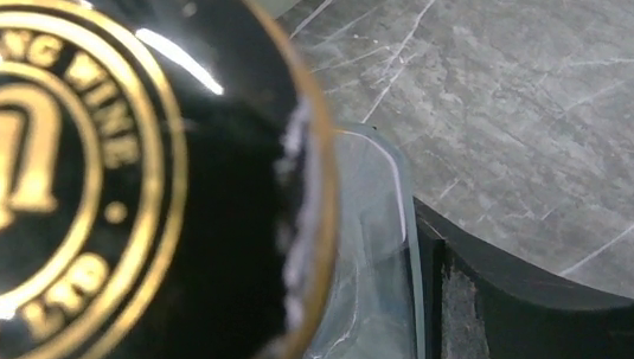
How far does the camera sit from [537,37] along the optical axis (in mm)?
335

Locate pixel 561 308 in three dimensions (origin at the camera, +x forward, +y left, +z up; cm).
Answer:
(6.3, -2.9, -1.5)

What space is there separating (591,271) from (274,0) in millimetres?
236

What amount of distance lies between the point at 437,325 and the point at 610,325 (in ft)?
0.198

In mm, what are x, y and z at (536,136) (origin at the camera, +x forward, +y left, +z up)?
(319, -133, 26)

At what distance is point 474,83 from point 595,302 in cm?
27.1

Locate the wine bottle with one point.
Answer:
(18, 202)

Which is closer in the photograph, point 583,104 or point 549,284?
point 549,284

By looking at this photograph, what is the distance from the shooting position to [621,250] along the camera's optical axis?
30.4 centimetres

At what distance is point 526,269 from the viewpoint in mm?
93

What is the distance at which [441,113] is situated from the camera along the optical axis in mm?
321

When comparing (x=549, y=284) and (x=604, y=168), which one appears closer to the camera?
(x=549, y=284)

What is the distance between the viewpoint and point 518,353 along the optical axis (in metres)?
0.069

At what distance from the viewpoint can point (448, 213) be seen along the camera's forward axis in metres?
0.306

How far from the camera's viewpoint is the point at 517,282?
0.084 m

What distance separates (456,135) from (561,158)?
6.3cm

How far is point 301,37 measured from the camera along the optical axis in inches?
13.02
